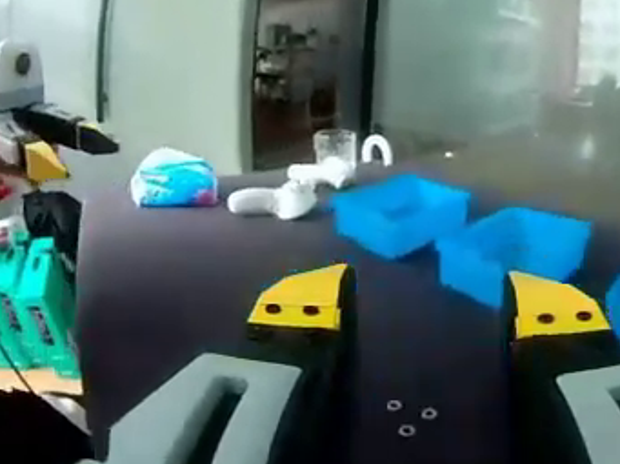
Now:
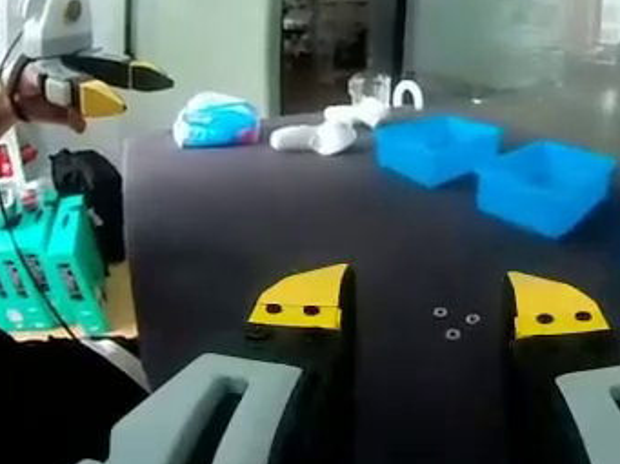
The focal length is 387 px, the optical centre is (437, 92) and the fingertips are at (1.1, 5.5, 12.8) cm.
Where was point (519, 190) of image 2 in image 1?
[485, 268]
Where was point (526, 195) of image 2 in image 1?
[493, 274]
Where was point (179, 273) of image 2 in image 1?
[125, 349]
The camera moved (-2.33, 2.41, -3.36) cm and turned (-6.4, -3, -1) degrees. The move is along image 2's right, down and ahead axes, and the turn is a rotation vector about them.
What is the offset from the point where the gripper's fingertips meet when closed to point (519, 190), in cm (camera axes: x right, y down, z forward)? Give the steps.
Same point in image 1: (485, 268)
Lens distortion: too large to triangulate
Depth ≈ 38.3 cm
Right of the camera ≈ 8.4 cm
Down from the camera ≈ 10.0 cm
Offset = (right, down, depth) − fingertips = (8.4, 10.0, 38.3) − (1.1, 5.5, 12.8) = (7.3, 4.5, 25.5) cm
Between the fingers? no
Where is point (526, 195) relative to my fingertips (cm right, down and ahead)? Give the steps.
Same point in image 1: (493, 274)
Lens distortion: too large to triangulate
Depth ≈ 37.7 cm
Right of the camera ≈ 9.0 cm
Down from the camera ≈ 10.5 cm
Offset = (right, down, depth) − fingertips = (9.0, 10.5, 37.7) − (1.1, 5.5, 12.8) = (7.9, 5.0, 24.9) cm
Between the fingers? no
